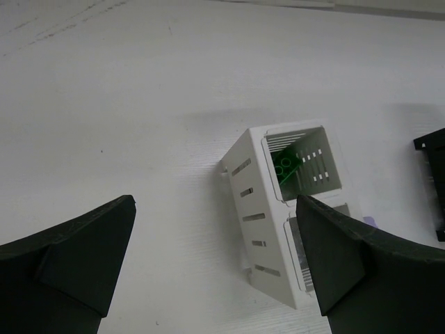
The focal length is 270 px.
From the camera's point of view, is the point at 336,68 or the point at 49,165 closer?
the point at 49,165

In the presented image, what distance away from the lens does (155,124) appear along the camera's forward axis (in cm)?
40.3

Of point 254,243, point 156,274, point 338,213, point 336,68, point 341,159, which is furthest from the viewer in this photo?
point 336,68

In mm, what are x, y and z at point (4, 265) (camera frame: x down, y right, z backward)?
(22, -52, -63)

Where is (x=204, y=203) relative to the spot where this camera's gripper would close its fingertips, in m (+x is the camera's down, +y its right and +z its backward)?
(0.030, -0.023, -0.244)

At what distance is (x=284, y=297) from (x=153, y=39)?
415 millimetres

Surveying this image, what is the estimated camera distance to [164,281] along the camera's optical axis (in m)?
0.36

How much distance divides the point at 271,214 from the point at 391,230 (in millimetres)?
297

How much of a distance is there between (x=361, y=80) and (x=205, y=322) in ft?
1.62

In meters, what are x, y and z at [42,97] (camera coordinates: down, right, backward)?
(-0.102, -0.255, -0.377)

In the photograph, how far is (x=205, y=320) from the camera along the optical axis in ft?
1.18

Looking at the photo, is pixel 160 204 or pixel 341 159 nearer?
pixel 341 159

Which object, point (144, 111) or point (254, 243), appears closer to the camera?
point (254, 243)

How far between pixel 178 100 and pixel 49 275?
14.57 inches

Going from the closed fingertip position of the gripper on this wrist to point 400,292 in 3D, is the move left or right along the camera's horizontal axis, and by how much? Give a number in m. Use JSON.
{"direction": "right", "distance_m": 0.046}

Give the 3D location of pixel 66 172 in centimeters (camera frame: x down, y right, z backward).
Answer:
(0.2, -21.2, -36.2)

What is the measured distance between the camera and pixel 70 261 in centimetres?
8.9

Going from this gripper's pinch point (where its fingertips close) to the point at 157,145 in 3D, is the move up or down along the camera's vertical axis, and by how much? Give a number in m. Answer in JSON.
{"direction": "up", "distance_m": 0.053}

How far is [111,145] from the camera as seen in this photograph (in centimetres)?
38.3

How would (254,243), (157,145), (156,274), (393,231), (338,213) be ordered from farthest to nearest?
(393,231) > (157,145) > (156,274) > (254,243) > (338,213)

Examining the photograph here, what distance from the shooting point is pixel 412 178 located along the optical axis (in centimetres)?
48.7

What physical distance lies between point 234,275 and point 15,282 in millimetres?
341

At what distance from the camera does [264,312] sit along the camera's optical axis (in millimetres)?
377

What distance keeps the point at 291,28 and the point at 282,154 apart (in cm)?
27.7

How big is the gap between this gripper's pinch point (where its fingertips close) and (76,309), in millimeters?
79

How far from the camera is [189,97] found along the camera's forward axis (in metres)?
0.43

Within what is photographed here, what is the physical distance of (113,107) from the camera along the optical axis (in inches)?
15.58
